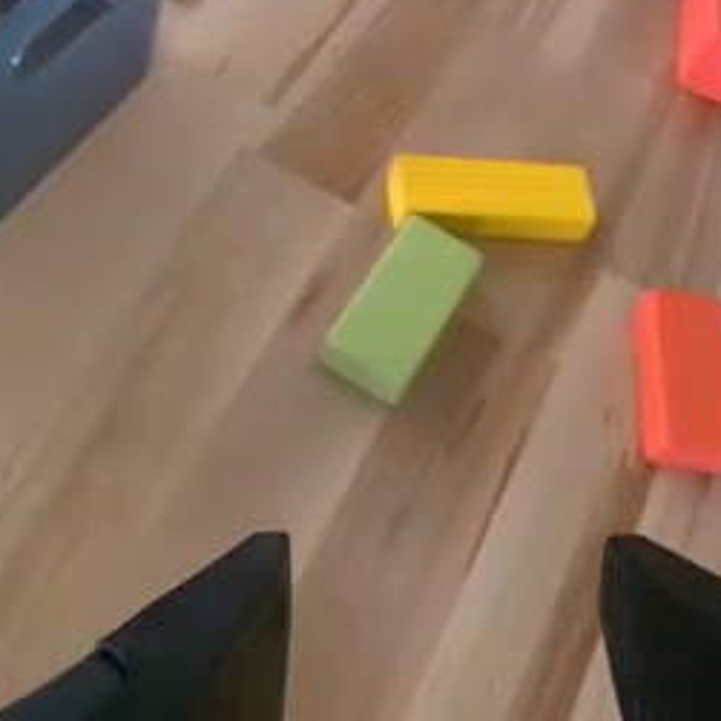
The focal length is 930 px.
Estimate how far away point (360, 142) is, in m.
0.33
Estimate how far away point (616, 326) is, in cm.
32.7
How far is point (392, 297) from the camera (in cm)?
29.6
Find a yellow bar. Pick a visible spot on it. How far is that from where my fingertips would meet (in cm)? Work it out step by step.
Where the fingertips would meet: at (463, 582), depth: about 11.0 cm
Yellow bar: at (481, 196), depth: about 32.0 cm
Forward = object depth - fingertip depth = 32.0 - 11.0 = 21.0 cm
Right of the fingertips: about 2.6 cm
Down from the fingertips: about -9.6 cm
Total distance = sqrt(forward^2 + right^2 + down^2) = sqrt(21.0^2 + 2.6^2 + (-9.6)^2) = 23.2 cm
